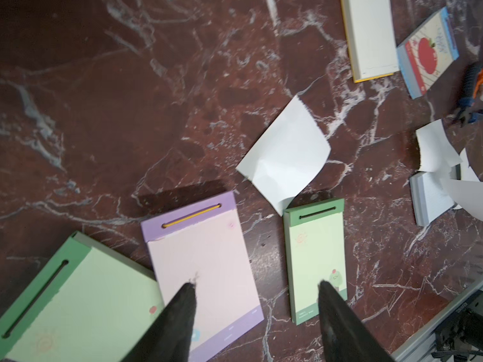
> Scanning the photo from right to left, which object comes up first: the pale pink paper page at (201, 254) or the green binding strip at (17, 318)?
The pale pink paper page.
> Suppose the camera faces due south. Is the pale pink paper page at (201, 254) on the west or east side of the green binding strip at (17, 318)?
West.
